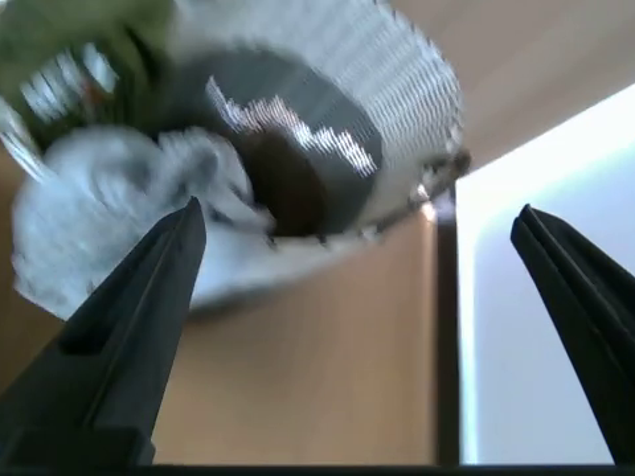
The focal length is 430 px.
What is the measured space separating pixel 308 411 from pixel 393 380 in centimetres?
18.2

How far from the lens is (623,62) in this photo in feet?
2.36

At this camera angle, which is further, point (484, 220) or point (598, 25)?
point (484, 220)

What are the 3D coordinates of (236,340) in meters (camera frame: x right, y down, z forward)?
(-0.137, 0.173, 0.727)

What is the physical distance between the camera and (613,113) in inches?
29.69

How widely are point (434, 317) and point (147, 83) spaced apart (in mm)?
748

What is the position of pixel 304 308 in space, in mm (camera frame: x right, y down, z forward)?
(-23, 133, 810)

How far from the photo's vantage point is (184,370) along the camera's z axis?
66.3 centimetres

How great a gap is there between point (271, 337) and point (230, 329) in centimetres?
7.2

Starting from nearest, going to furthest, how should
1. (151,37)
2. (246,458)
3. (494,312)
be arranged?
1. (151,37)
2. (246,458)
3. (494,312)

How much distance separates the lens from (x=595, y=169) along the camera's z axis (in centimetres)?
75.8

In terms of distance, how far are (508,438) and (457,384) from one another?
149 millimetres

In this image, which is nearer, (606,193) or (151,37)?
(151,37)

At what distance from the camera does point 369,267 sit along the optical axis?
90.6 centimetres

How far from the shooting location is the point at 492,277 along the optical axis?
35.13 inches

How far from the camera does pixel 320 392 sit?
2.407 ft

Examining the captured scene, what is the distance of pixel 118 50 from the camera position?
0.34 m

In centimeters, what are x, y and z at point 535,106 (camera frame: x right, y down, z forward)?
(43.5, -26.3, 84.0)

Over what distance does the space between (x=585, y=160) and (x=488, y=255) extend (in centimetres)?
26.4

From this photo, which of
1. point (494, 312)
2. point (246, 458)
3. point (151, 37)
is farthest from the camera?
point (494, 312)

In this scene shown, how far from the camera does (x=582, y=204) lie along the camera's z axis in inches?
30.06

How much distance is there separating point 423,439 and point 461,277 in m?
0.35
